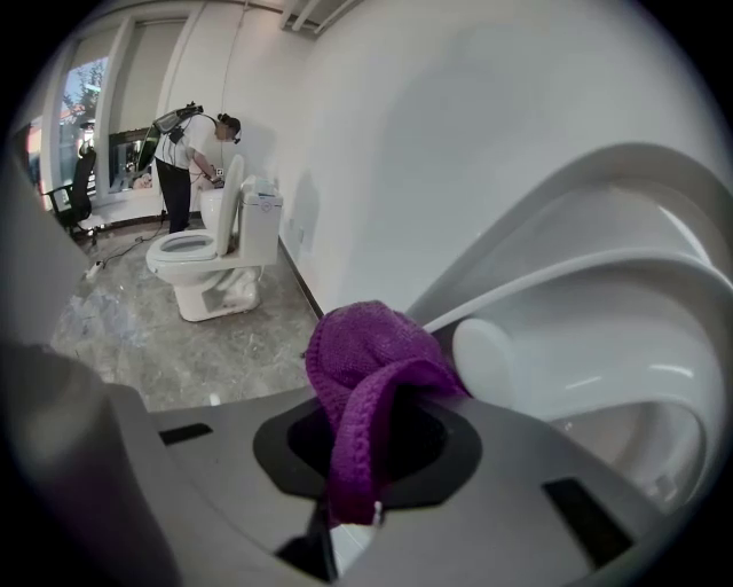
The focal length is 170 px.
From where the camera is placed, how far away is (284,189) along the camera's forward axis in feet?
5.078

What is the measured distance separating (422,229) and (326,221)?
646 millimetres

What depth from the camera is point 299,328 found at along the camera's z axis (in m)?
1.063

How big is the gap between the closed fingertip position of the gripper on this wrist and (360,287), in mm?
690

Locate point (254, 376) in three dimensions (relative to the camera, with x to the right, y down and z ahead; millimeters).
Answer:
(-566, 413, 719)

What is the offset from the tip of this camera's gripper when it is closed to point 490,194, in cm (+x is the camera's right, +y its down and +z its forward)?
(30.8, -29.8, 24.1)

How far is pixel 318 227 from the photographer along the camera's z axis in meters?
1.043

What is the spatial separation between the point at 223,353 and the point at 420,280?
1.018 meters

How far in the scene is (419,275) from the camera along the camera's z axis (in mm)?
547

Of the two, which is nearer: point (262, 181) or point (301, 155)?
point (262, 181)

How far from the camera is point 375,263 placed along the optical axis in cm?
70.0

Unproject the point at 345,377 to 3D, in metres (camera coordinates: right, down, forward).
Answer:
(-0.013, 0.046, 0.089)

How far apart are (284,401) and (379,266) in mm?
639

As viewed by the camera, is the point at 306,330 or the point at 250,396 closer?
the point at 250,396

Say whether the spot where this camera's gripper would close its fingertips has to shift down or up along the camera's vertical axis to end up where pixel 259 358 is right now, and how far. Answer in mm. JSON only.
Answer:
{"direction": "down", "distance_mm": 296}

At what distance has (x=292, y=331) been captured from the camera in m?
1.020

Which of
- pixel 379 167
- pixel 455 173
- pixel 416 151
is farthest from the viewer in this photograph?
pixel 379 167

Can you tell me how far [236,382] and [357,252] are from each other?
852 millimetres

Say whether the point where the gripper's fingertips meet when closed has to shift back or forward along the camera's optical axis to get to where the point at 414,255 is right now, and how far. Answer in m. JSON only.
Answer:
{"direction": "forward", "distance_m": 0.448}

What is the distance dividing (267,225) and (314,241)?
1.346 ft

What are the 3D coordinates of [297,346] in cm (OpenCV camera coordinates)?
(-42.3, 31.5, 94.9)

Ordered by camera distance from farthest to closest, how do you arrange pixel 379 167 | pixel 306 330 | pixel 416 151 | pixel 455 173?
pixel 306 330, pixel 379 167, pixel 416 151, pixel 455 173

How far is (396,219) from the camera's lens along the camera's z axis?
0.589 m

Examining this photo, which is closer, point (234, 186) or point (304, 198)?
point (234, 186)

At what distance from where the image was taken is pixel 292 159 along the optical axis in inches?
52.93

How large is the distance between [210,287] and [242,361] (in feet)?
1.470

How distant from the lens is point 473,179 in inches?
14.60
